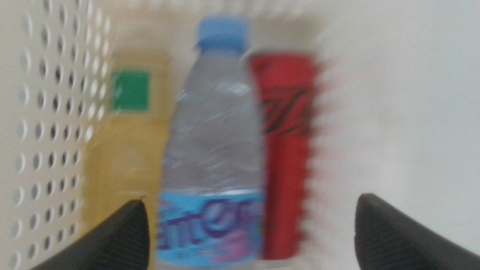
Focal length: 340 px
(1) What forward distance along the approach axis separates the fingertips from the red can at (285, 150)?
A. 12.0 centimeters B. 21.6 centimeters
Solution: A. 12.0 centimeters
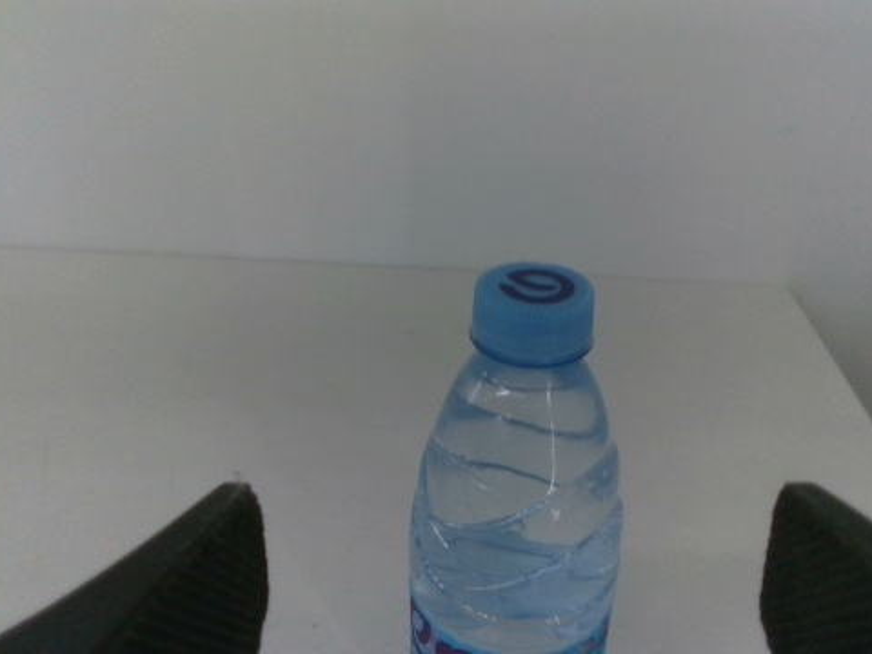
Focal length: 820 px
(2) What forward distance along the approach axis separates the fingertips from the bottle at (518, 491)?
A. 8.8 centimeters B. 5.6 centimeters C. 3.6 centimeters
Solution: A. 8.8 centimeters
